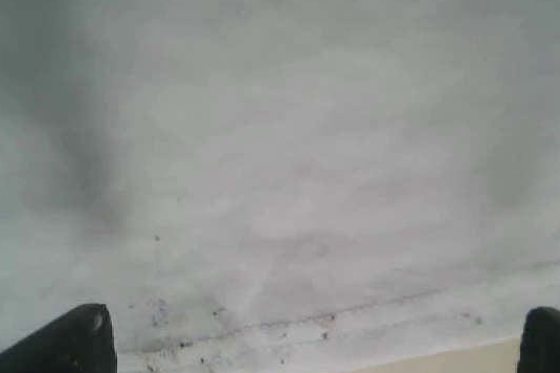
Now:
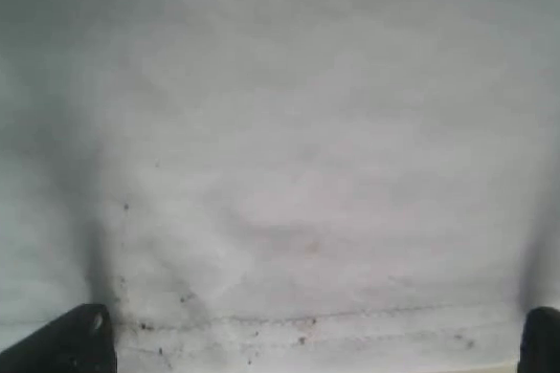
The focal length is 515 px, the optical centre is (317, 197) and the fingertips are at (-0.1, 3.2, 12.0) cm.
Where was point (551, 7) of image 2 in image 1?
[509, 7]
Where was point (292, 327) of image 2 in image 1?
[314, 325]
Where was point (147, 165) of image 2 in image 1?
[169, 199]
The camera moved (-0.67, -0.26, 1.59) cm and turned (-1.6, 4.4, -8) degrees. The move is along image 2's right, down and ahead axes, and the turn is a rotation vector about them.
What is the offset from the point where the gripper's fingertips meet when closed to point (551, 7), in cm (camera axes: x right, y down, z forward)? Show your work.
In image 1: (509, 7)
Lens distortion: small
Corrected for the turn = (509, 7) rotated by (1.6, -4.4, 8) degrees = (492, 21)
Parallax in x = 492 - 551 = -59 px
Pixels from centre = 492 - 317 = 175 px
Depth = (focal length × move right - pixels from centre × move ahead) / parallax = (515 × (-0.67) - 175 × 1.59) / (-59) = (-345.05 - 278.25) / (-59) = -623.3 / (-59) = 10.6 cm
Right of the camera = (x - centre x) × depth / focal length = (551 - 317) × 10.6 / 515 = 4.8 cm
Down from the camera = (y - centre y) × depth / focal length = (7 - 197) × 10.6 / 515 = -3.9 cm
From the fingertips = (right, down, depth) - fingertips = (4.8, -3.9, 10.6) - (-0.1, 3.2, 12.0) = (4.9, -7.1, -1.4) cm
Between the fingers? no
